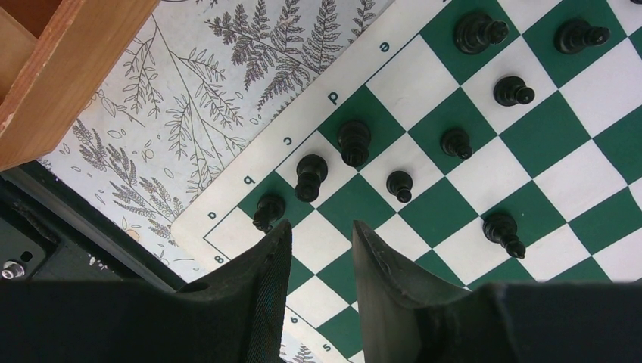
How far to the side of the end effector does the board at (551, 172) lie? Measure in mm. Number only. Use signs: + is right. +136
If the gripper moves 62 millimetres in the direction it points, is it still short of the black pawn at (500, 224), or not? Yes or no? No.
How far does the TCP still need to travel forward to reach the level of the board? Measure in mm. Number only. 48
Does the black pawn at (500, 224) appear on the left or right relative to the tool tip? right
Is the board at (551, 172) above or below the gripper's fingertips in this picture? Above.
